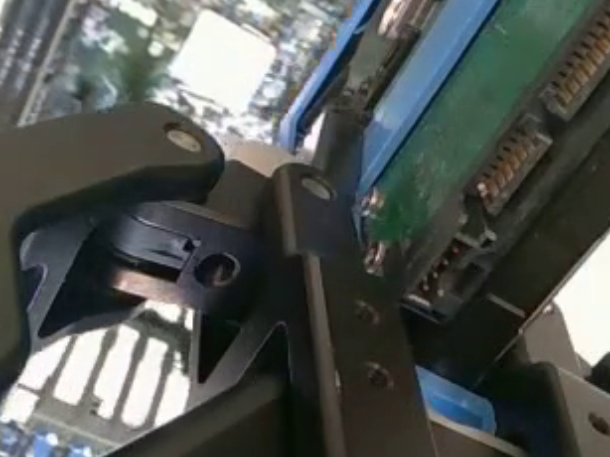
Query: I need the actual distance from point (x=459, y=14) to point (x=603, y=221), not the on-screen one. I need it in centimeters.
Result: About 4.5 cm
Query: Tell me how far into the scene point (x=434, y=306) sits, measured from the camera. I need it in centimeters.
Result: About 11.4 cm
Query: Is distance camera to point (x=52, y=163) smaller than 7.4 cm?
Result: No
